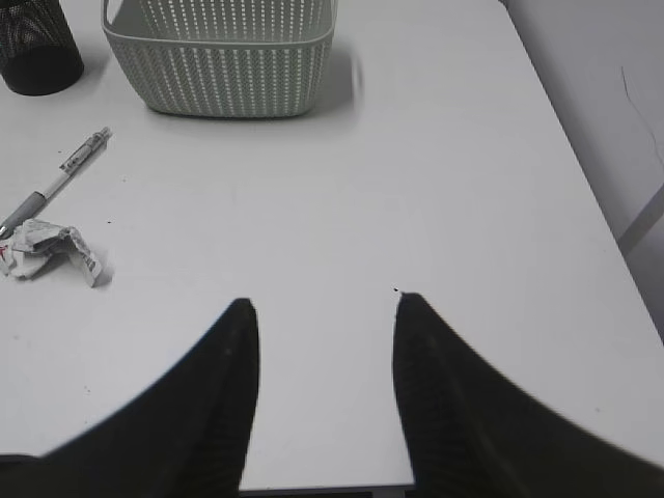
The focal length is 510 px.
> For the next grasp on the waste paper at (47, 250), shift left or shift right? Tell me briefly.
Easy: left.
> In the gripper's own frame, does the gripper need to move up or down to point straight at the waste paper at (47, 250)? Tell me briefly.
It's down.
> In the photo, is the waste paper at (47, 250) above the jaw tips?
Yes.
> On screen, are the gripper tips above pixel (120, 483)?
Yes.
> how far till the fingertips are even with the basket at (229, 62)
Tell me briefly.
14.0 inches.
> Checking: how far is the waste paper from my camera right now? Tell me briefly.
Its depth is about 14.8 inches.
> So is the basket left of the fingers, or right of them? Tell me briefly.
Left, I think.
